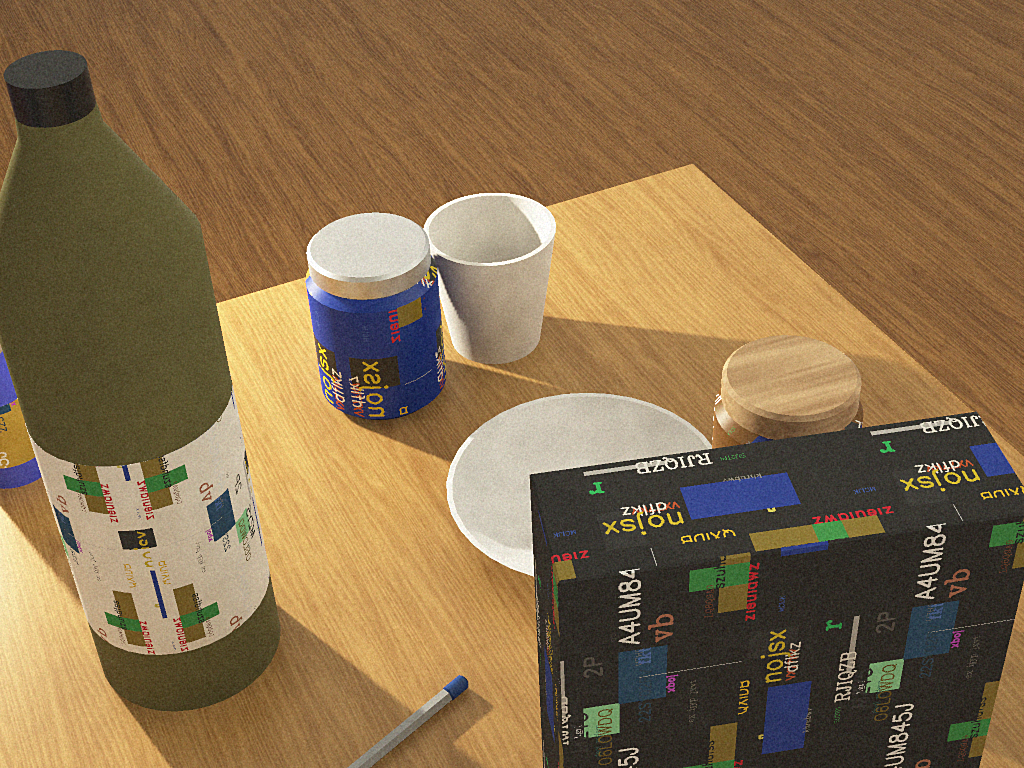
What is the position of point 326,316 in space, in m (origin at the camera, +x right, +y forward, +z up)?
(-0.101, 0.842, 0.037)

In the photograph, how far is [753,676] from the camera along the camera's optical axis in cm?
54.4

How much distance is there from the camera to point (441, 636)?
0.756 m

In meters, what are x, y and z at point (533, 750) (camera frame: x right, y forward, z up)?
(0.010, 0.700, -0.166)

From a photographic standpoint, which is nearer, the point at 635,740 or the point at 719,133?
the point at 635,740

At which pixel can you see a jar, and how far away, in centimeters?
[376, 315], 83.2 centimeters

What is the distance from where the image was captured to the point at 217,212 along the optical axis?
8.648 ft

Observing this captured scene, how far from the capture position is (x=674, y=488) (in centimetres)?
53.1

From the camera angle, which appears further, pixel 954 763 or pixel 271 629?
pixel 271 629

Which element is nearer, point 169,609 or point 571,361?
point 169,609

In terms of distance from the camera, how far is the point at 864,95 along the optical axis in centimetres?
285.9

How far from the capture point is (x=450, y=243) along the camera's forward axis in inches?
36.37

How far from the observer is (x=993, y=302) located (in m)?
2.346

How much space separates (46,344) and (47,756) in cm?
22.3

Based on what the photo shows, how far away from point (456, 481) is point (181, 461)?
7.92 inches

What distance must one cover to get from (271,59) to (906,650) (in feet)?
8.855

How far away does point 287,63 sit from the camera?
3.054m

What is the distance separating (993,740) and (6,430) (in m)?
0.524
